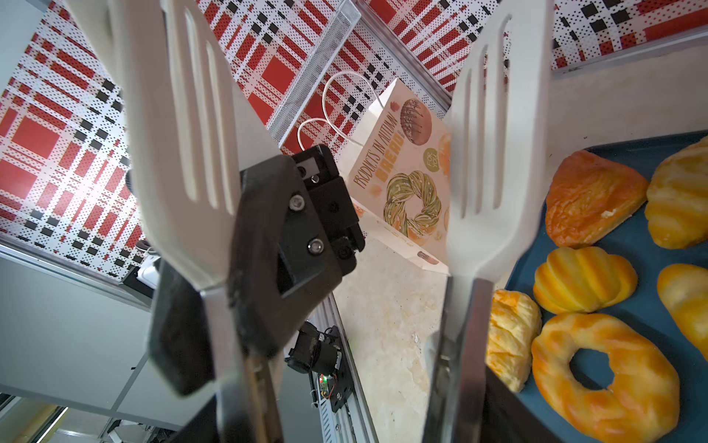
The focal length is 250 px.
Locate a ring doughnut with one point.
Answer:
(605, 375)

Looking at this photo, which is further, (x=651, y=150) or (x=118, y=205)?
(x=118, y=205)

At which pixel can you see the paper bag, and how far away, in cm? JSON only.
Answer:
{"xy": [402, 172], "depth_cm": 39.1}

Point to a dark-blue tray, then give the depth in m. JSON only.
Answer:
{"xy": [628, 246], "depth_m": 0.275}

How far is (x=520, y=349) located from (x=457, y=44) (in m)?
0.68

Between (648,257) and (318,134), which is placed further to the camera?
(318,134)

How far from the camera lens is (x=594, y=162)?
0.32 m

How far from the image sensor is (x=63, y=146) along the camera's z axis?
0.63 metres

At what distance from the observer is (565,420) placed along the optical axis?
250 mm

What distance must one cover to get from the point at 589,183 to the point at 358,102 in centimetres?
64.7

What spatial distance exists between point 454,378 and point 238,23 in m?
0.86

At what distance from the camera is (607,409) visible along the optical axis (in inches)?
8.43

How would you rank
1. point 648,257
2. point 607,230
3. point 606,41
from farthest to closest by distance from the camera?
point 606,41 → point 607,230 → point 648,257

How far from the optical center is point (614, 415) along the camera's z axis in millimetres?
210

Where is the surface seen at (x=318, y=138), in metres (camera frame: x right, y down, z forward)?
(-0.127, -0.231, 0.793)

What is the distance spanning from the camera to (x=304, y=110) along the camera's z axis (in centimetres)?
74.9

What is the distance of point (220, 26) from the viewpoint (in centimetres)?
64.9

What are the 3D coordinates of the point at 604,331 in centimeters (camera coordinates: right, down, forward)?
(23.6, 10.4, 23.8)

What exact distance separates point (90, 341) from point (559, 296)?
1.17m

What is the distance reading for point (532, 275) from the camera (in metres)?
0.34
